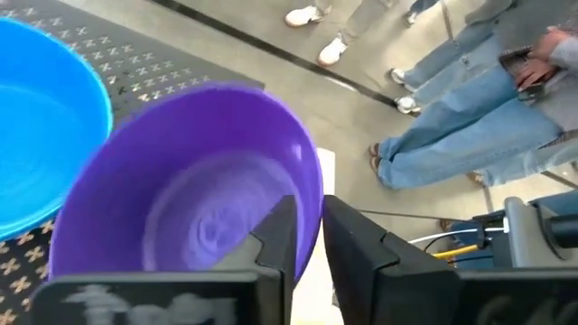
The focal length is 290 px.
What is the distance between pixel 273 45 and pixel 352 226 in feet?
5.911

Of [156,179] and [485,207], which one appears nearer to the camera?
[156,179]

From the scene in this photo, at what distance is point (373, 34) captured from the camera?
227.8cm

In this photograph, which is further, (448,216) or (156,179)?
(448,216)

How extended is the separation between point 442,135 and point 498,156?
0.285m

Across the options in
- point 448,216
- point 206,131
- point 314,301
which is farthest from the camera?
point 448,216

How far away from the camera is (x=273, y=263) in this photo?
0.198 ft

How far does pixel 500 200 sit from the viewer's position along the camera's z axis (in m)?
2.238

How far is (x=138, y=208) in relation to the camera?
14.0cm

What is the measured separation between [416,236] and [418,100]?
3.081 feet

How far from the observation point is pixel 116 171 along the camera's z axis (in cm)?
12.9

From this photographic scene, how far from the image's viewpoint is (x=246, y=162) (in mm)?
146

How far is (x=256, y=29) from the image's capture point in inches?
67.47

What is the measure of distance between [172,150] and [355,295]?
0.350 feet

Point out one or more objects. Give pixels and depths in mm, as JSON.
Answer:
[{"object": "blue bowl", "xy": [41, 117], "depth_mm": 180}, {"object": "purple bowl", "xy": [181, 181], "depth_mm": 148}]

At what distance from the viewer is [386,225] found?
162.8cm

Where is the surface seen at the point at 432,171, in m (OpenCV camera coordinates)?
(0.714, 0.046, 1.447)

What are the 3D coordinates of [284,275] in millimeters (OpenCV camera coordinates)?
(-1, 24, 63)
